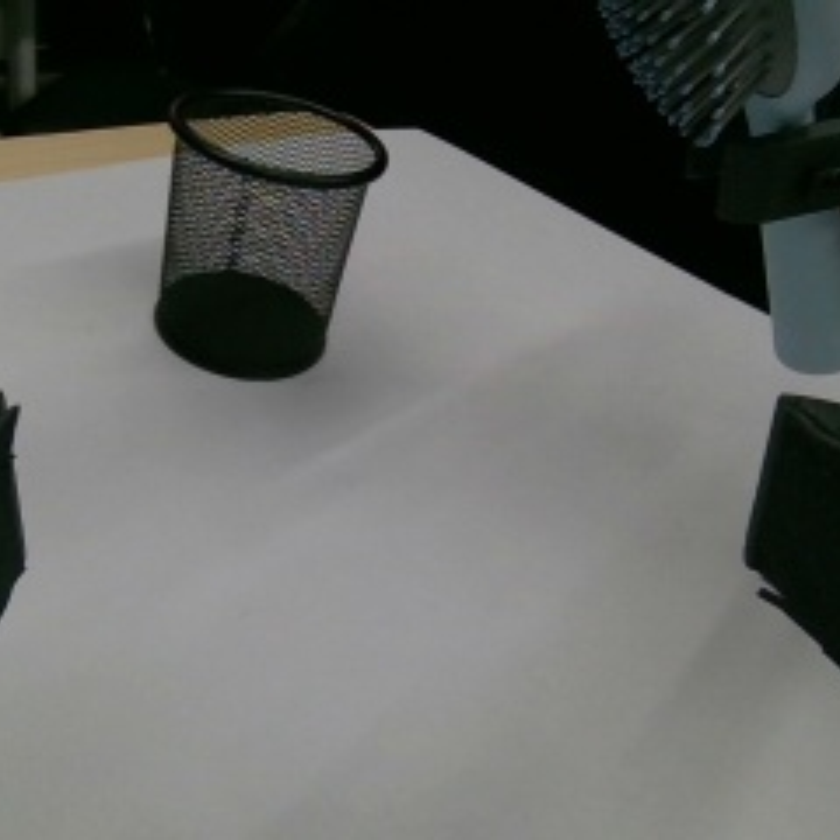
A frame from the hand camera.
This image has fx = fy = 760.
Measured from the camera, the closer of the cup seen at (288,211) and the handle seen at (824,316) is the handle.
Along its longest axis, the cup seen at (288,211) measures 126 mm.
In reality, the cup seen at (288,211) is 76 mm wide.
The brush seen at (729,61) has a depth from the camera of 171 mm.
